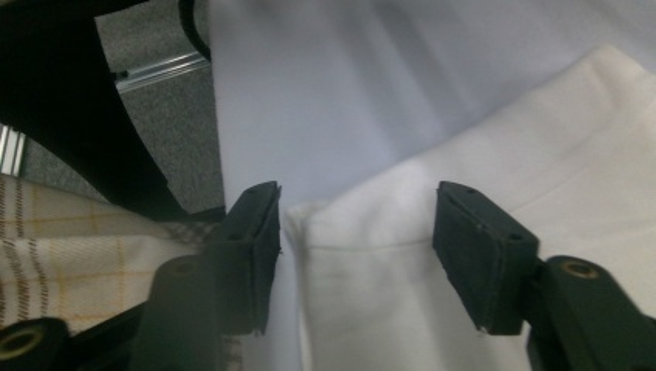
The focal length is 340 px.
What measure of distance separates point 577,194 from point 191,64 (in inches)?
49.28

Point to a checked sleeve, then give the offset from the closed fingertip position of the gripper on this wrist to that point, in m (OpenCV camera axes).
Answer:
(68,255), offset (-0.156, 0.034, 0.077)

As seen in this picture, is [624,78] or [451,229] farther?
[624,78]

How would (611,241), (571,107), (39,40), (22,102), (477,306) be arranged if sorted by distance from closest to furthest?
(477,306) → (611,241) → (571,107) → (39,40) → (22,102)

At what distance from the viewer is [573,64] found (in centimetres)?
14.0

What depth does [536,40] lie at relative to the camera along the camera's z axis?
5.83 inches

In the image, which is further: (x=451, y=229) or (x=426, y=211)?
(x=426, y=211)

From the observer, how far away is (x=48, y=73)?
211 millimetres

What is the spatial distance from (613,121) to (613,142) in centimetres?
1.1

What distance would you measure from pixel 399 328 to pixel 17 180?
0.26 m

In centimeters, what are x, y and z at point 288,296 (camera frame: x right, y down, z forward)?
(-1.3, 3.7, 11.2)

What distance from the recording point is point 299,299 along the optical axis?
0.360 ft

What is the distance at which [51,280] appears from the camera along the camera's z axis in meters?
0.19

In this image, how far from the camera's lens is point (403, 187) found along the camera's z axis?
123 mm

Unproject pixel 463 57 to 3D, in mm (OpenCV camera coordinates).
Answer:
(60, -56, 148)

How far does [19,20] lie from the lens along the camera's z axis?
16.1cm

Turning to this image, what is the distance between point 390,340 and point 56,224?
0.22 m

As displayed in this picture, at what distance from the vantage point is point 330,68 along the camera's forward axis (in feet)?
0.51
